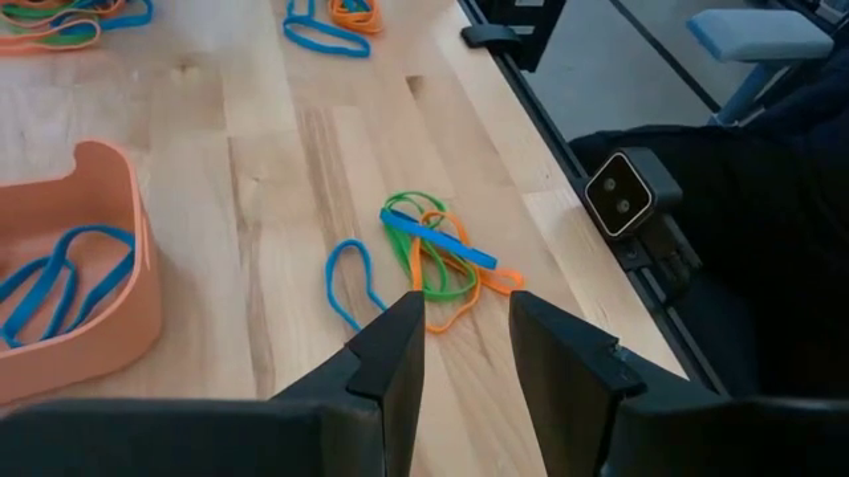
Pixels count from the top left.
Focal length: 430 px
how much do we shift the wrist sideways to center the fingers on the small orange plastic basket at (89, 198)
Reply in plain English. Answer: Centering the tool tip on the small orange plastic basket at (89, 198) calls for a sideways translation of 18.2 centimetres to the left.
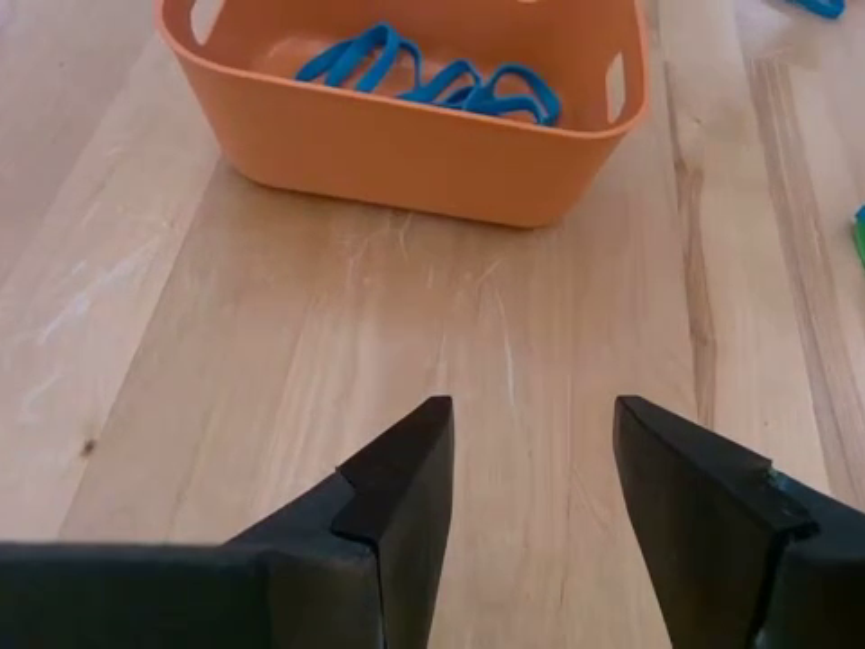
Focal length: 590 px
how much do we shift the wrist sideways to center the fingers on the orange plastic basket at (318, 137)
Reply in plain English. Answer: Centering the tool tip on the orange plastic basket at (318, 137) calls for a sideways translation of 6.1 centimetres to the left.
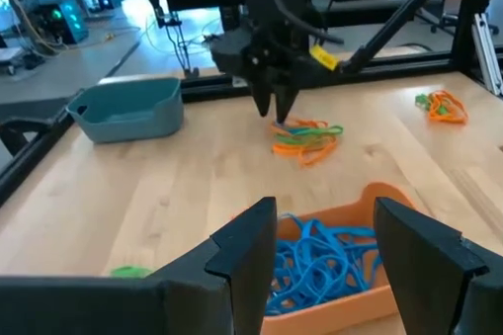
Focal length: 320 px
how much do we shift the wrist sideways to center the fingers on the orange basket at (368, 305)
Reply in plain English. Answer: Centering the tool tip on the orange basket at (368, 305) calls for a sideways translation of 3.5 centimetres to the right.
